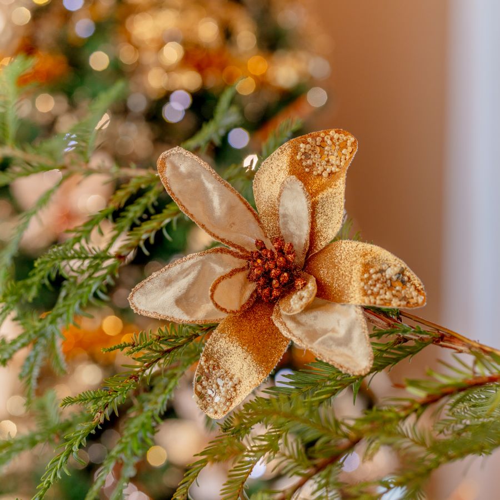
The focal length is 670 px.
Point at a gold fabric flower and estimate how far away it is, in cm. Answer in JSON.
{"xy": [273, 269], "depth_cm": 45.2}
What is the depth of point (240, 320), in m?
0.457
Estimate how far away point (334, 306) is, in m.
0.432
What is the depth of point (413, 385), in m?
0.358
